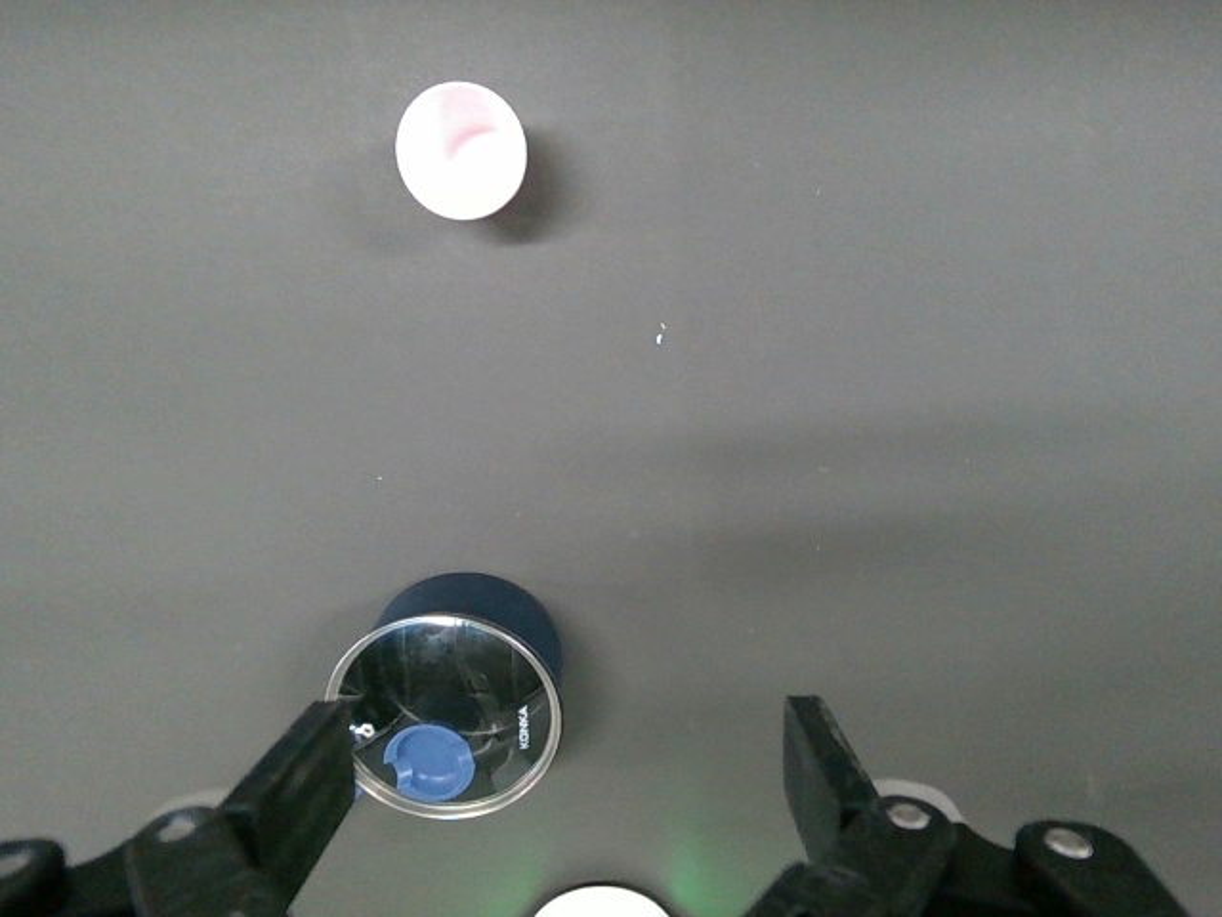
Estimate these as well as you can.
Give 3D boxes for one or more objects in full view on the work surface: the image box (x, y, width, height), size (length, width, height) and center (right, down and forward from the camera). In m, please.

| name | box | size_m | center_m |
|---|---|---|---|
| white cup | [395, 82, 132, 138] | [0.076, 0.071, 0.089] | [-0.088, -0.191, 0.470] |

